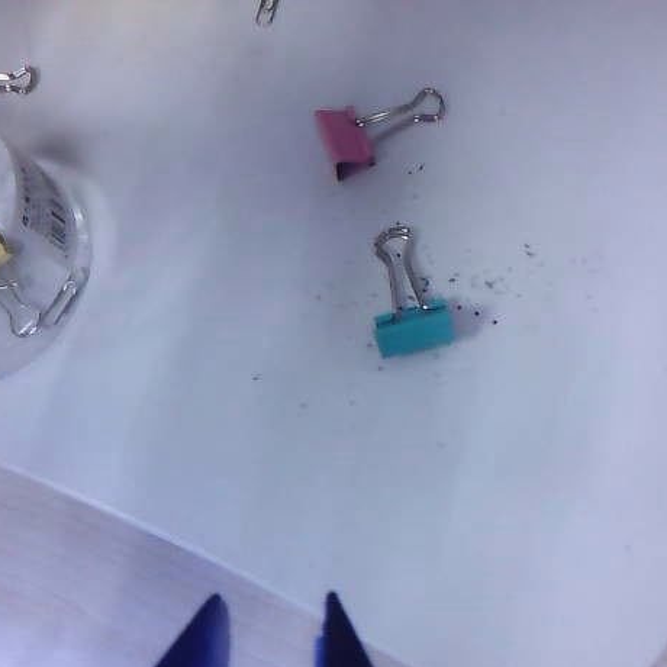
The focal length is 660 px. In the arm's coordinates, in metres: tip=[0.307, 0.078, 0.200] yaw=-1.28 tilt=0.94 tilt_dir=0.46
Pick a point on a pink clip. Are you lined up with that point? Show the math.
Pink clip: pixel (347, 141)
Spot straight below the gripper: (403, 603)
Offset right in the image ≈ -0.017 m
Offset up in the image ≈ 0.165 m
Image right, in the arm's axes = (cos(yaw), sin(yaw)) = (cos(-1.28), sin(-1.28)) = (0.287, -0.958)
Image up, in the arm's axes = (-sin(yaw), cos(yaw)) = (0.958, 0.287)
Move = offset right × image right + offset up × image up = -0.017 × (0.287, -0.958) + 0.165 × (0.958, 0.287) = (0.153, 0.064) m
New position = tip + move = (0.307, 0.078) + (0.153, 0.064) = (0.460, 0.142) m
Distance to move = √(0.153² + 0.064²) = 0.166 m
Lined up (within 0.02 m)? 0.166 ≥ 0.02, so no
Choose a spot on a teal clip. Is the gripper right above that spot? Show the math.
Teal clip: pixel (415, 326)
Spot straight below the gripper: (403, 603)
Offset right in the image ≈ 0.008 m
Offset up in the image ≈ 0.087 m
Image right, in the arm's axes = (cos(yaw), sin(yaw)) = (cos(-1.28), sin(-1.28)) = (0.287, -0.958)
Image up, in the arm's axes = (-sin(yaw), cos(yaw)) = (0.958, 0.287)
Move = offset right × image right + offset up × image up = 0.008 × (0.287, -0.958) + 0.087 × (0.958, 0.287) = (0.086, 0.017) m
New position = tip + move = (0.307, 0.078) + (0.086, 0.017) = (0.393, 0.095) m
Distance to move = √(0.086² + 0.017²) = 0.088 m
Lined up (within 0.02 m)? 0.088 ≥ 0.02, so no
